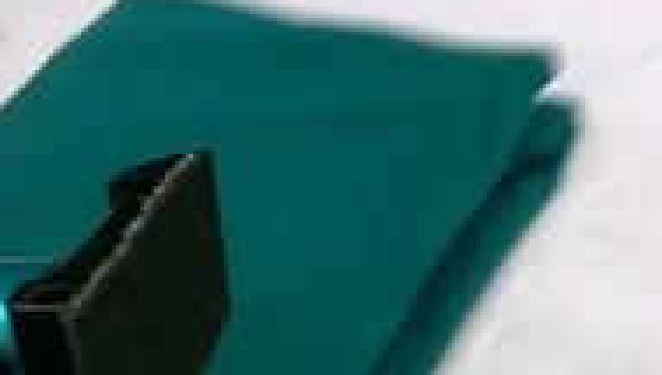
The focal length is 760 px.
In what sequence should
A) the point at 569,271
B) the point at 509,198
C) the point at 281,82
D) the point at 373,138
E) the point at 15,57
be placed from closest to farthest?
1. the point at 569,271
2. the point at 509,198
3. the point at 373,138
4. the point at 281,82
5. the point at 15,57

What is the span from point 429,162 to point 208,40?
0.129 m

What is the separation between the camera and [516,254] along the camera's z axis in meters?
0.212

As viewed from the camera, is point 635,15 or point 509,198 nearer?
point 509,198

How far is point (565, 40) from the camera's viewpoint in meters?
0.281

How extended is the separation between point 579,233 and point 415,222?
0.048 meters

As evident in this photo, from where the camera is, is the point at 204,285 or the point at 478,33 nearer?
the point at 204,285

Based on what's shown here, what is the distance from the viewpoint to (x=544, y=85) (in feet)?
0.861

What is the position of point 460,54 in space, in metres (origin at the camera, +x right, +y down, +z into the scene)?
(0.049, -0.049, 0.284)

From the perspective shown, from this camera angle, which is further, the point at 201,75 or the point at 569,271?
the point at 201,75

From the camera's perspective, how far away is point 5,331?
83mm

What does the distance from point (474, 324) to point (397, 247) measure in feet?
0.115

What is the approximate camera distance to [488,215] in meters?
0.227

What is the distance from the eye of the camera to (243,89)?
11.73 inches

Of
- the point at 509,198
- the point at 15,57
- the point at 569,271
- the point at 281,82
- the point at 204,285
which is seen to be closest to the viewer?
the point at 204,285

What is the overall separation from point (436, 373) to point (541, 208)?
6.3cm

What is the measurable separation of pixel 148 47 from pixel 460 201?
169mm

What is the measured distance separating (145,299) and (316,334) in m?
0.120

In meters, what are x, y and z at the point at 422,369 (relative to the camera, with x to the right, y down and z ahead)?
(0.024, 0.047, 0.191)

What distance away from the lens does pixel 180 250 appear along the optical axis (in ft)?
0.332

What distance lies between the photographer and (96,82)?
323 millimetres

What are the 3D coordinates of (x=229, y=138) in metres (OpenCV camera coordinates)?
(-0.035, -0.017, 0.277)

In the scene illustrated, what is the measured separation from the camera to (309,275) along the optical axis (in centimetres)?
22.2
